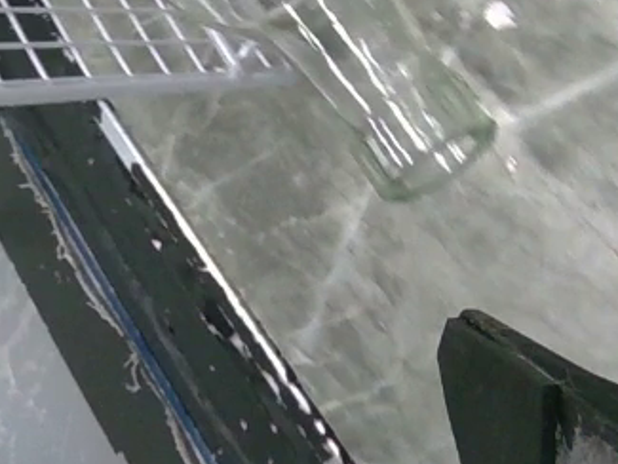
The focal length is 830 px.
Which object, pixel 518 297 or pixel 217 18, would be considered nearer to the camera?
pixel 518 297

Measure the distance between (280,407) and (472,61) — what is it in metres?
0.137

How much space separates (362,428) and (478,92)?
11.2 cm

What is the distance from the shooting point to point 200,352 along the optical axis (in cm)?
31.4

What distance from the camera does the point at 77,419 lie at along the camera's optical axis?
382 millimetres

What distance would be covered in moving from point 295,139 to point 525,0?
0.285ft

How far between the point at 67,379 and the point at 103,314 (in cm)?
5.3

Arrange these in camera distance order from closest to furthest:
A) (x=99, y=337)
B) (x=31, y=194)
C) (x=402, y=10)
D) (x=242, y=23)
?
(x=402, y=10), (x=242, y=23), (x=99, y=337), (x=31, y=194)

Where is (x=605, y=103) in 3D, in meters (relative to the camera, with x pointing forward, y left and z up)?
(0.196, -0.068, 0.030)

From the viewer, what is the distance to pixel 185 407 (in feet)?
1.069

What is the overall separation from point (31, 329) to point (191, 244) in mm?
141

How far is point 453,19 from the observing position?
220 millimetres

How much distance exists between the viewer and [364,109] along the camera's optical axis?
0.244 metres

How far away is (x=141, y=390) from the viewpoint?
338 mm

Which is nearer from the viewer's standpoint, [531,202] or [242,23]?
[531,202]

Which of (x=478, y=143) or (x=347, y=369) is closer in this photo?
(x=478, y=143)

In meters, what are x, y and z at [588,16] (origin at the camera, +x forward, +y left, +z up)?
(0.196, -0.064, 0.050)

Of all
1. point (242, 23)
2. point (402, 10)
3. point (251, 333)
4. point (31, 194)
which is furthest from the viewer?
point (31, 194)

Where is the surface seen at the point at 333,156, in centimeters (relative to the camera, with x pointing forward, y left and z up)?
(25.5, -0.7, 2.3)

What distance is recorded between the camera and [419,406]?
246 millimetres

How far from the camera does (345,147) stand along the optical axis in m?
0.252

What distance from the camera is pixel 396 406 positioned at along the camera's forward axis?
252mm

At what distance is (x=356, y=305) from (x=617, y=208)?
3.44 inches
